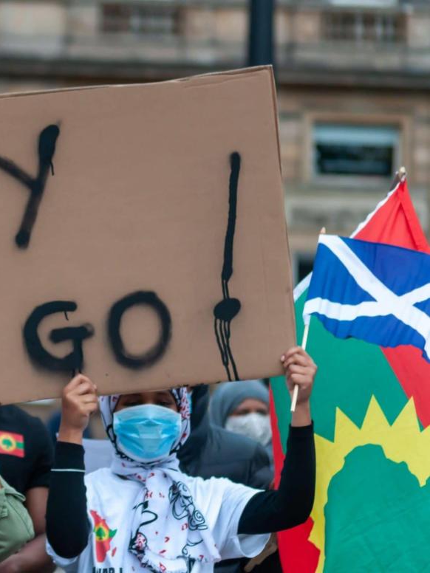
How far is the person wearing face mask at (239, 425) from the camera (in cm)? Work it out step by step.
Opposite edges: (262, 381), (263, 447)
Physical size ≈ 27.1 cm
Size in pixels = √((263 - 262)² + (447 - 381)²) = 66 px
Focal length ≈ 2860 px
Depth = focal length × physical size / size in pixels = 2860 × 27.1 / 66 = 1174.3 cm
